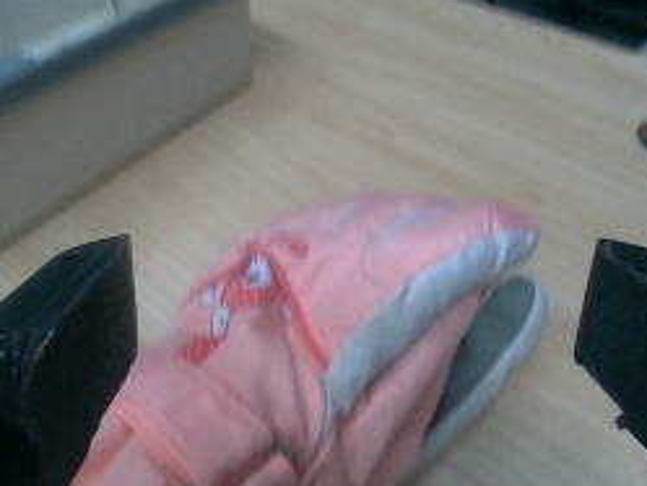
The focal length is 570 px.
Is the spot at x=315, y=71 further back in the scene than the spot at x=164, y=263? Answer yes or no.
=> yes
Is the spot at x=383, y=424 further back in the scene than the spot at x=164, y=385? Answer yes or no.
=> yes
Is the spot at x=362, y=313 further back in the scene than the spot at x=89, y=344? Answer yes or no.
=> yes
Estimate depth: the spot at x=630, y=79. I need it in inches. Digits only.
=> 16
